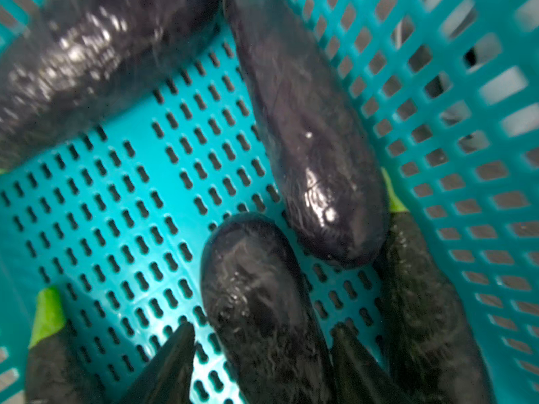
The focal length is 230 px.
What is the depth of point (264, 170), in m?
0.121
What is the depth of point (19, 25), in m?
0.102
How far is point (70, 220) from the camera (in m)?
0.124
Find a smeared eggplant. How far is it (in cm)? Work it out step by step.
Pixel: (309, 158)
Opposite edges: (262, 143), (356, 111)
Size in pixels = √((356 - 262)² + (143 - 111)²) = 99 px
Real size ≈ 3.9 cm
Distance = focal length × real size / size in pixels = 230 × 3.9 / 99 = 9.1 cm
